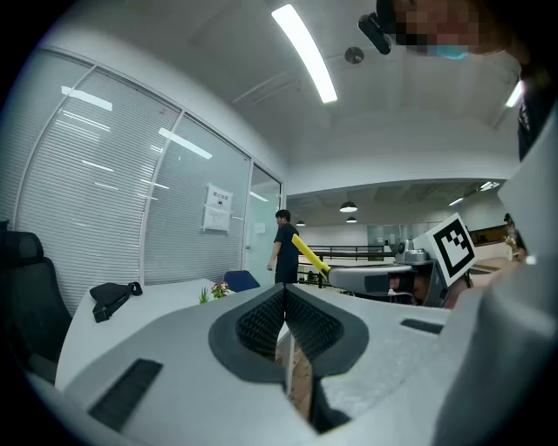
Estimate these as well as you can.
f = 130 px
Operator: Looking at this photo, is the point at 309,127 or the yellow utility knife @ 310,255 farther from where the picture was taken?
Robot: the point at 309,127
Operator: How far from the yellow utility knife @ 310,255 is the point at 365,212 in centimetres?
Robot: 670 cm
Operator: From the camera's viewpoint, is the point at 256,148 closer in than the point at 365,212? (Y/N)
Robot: Y
